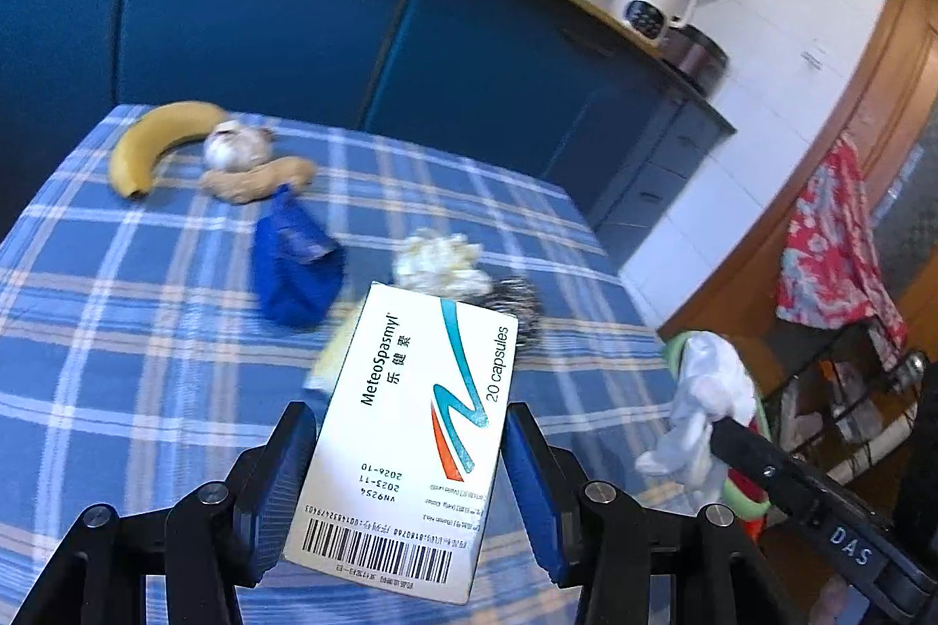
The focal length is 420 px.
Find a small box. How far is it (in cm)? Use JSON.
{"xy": [392, 508], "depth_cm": 9.7}
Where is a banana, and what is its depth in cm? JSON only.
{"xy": [170, 126], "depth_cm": 28.5}
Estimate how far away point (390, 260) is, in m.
0.302
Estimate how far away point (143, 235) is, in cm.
23.6
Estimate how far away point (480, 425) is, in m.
0.110
